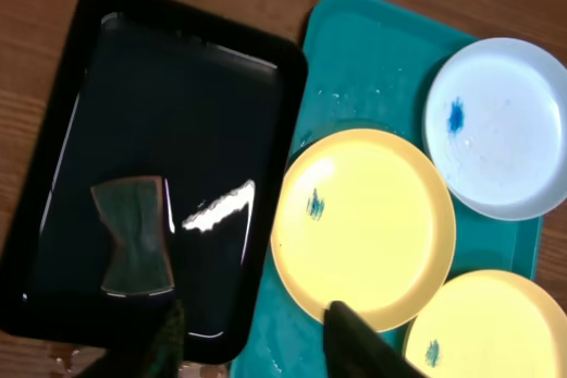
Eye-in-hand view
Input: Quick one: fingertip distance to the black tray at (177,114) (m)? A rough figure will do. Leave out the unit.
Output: 0.25
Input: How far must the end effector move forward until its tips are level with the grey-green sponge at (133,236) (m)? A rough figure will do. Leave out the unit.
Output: 0.16
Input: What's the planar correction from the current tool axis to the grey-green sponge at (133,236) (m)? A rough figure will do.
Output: left 0.09, down 0.08
